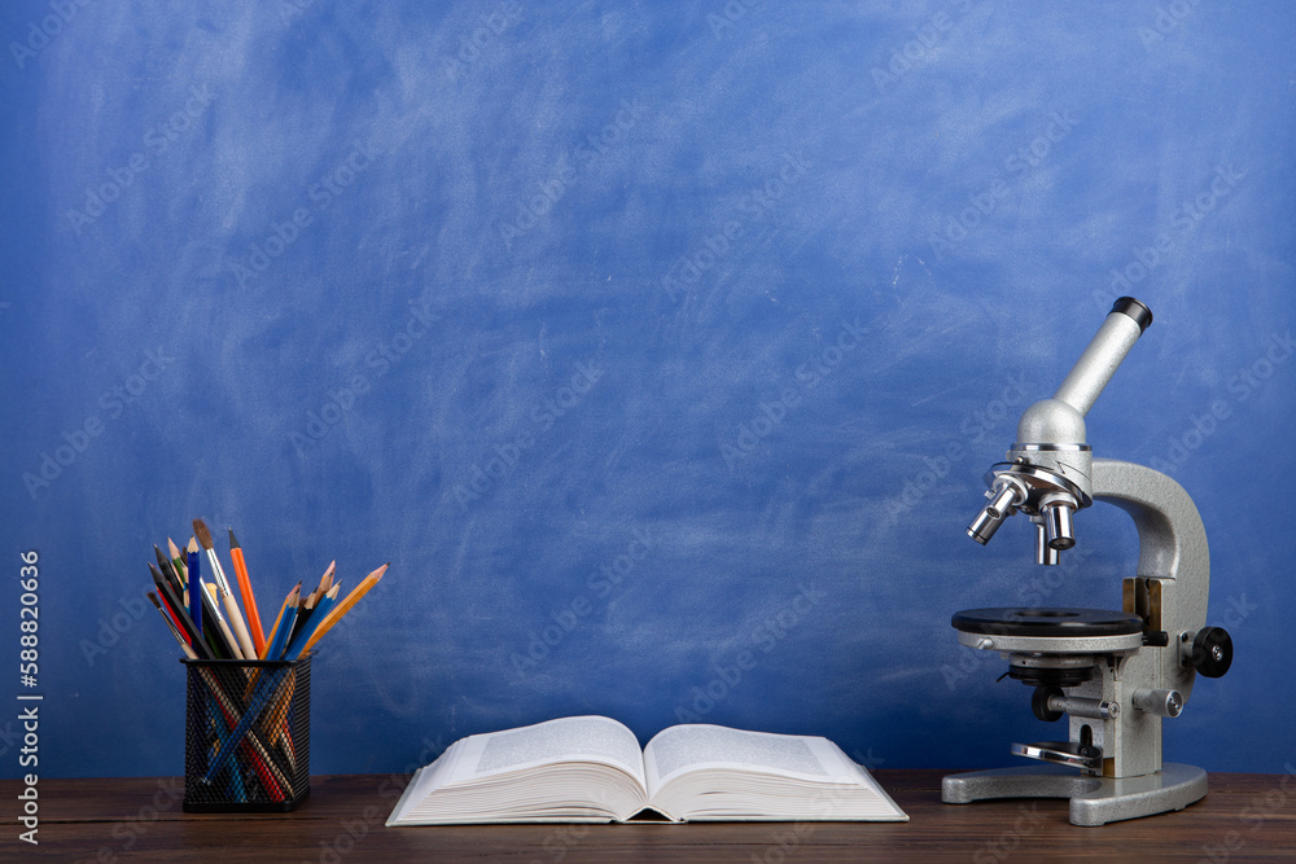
Can you estimate how wide the microscope seen at 1097,643 actually is?
Answer:
approximately 16.8 cm
Does the pencil holder seen at 246,736 measure less than 20 cm from side to side?
Answer:
yep
How long is the microscope seen at 1097,643 from one end to the other?
Answer:
approximately 34.5 cm
Let's figure out how wide the orange pencil seen at 246,595 is.
Answer:
approximately 0.6 cm
